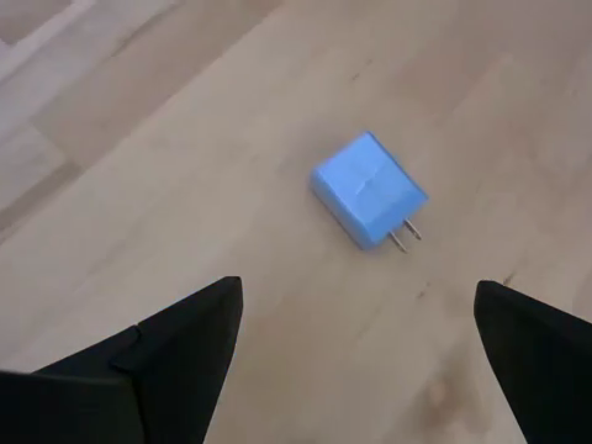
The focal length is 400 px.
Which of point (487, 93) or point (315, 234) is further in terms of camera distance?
point (487, 93)

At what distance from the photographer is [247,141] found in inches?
10.16

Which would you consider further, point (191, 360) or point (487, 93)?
point (487, 93)

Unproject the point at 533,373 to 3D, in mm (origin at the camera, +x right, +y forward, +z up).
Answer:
(49, 78, -31)

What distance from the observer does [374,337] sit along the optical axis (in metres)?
0.24

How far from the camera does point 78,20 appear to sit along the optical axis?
26.8 cm

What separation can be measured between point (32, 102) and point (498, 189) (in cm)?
30.3

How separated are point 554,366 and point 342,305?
0.557ft

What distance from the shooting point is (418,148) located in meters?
0.27

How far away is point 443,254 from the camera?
250 mm

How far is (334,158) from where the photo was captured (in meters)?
0.23

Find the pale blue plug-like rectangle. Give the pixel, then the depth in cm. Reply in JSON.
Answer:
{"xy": [368, 190], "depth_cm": 22.8}

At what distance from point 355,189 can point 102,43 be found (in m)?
0.19

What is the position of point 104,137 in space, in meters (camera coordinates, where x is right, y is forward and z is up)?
(-0.117, 0.252, 0.052)

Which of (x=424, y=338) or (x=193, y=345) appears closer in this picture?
(x=193, y=345)

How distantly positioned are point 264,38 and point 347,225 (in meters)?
0.14

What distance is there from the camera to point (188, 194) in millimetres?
248

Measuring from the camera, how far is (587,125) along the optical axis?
0.28 meters
